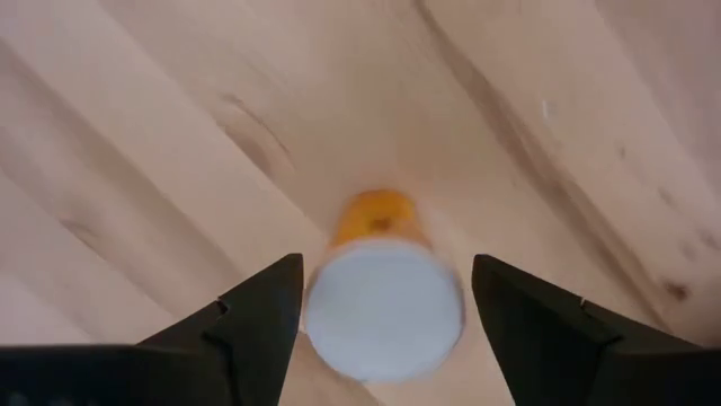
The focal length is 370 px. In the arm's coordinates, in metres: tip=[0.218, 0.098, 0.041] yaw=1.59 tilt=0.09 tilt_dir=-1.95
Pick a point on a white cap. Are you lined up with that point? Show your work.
White cap: pixel (383, 310)
Where the gripper would land: (393, 267)
Offset right in the picture ≈ -0.002 m
Offset up in the picture ≈ -0.006 m
Picture right, in the arm's axes = (cos(yaw), sin(yaw)) = (cos(1.59), sin(1.59)) = (-0.019, 1.000)
Picture up, in the arm's axes = (-sin(yaw), cos(yaw)) = (-1.000, -0.019)
Move = offset right · picture right + offset up · picture up = -0.002 · (-0.019, 1.000) + (-0.006) · (-1.000, -0.019) = (0.006, -0.002) m
New position = tip + move = (0.218, 0.098) + (0.006, -0.002) = (0.224, 0.096) m
Length of the move = √(0.006² + (-0.002)²) = 0.006 m
Lined up (within 0.02 m)? 0.006 < 0.02, so yes
